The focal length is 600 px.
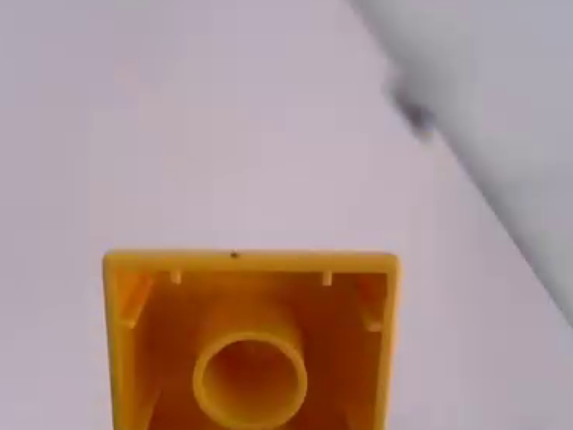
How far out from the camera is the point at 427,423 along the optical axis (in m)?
0.530

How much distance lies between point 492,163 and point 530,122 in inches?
2.89

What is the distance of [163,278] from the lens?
2.87 inches

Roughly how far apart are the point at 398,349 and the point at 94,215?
0.995ft

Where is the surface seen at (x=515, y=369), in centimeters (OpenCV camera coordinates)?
(26.2, 17.8, 69.2)

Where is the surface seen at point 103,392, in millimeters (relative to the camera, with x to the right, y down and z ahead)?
(-92, 90, 292)

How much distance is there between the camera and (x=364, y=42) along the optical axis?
0.521m

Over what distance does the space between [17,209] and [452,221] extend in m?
0.444

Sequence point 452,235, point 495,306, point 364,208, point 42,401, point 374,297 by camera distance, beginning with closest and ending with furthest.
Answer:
1. point 374,297
2. point 42,401
3. point 364,208
4. point 452,235
5. point 495,306

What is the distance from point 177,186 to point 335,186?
15.4 centimetres

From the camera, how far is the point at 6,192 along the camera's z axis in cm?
26.7

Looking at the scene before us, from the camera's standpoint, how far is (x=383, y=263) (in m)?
0.067

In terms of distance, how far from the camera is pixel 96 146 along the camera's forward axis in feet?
1.007

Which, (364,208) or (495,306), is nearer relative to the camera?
(364,208)

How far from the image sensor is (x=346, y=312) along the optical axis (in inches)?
2.93

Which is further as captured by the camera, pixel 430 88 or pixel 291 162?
pixel 430 88

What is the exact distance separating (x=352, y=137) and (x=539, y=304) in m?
0.429

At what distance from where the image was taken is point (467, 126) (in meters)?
0.605

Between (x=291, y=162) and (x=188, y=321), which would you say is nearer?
(x=188, y=321)

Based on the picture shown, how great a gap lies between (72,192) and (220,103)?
122mm

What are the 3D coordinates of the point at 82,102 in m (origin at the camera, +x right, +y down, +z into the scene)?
(-0.104, -0.057, 0.304)

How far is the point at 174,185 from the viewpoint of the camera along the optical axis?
1.126 feet

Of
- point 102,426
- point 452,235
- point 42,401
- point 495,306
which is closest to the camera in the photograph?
point 42,401
